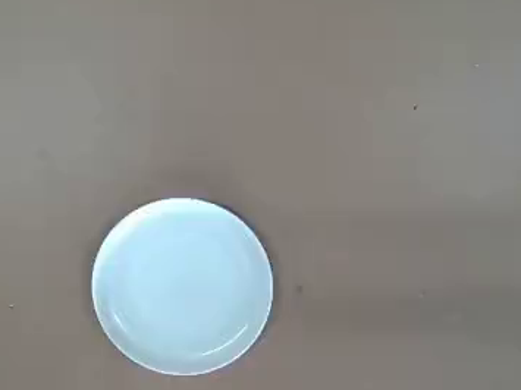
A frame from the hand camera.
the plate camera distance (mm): 588
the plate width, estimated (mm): 184
